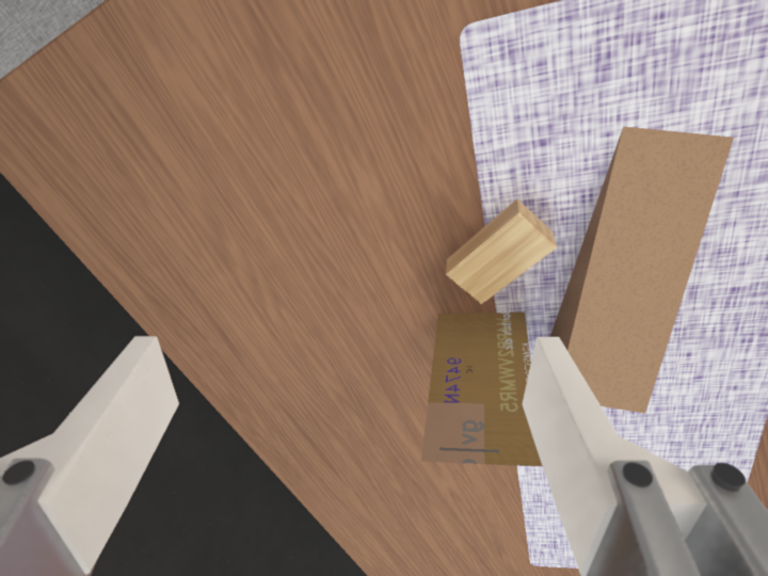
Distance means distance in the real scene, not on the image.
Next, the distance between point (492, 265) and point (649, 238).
about 96 millimeters
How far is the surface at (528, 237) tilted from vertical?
about 90 deg
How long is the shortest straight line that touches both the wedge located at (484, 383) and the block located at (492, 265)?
about 25 millimeters
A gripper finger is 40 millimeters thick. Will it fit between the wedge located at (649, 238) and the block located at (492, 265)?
no
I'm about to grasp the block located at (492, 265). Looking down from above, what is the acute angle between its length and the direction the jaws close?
about 50 deg
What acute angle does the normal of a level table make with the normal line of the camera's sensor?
about 36 deg
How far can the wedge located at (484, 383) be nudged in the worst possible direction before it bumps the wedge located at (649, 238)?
about 17 millimeters
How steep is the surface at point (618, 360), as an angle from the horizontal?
about 18 deg
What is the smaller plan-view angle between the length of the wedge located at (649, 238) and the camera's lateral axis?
about 87 deg
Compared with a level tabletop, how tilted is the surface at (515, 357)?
about 90 deg
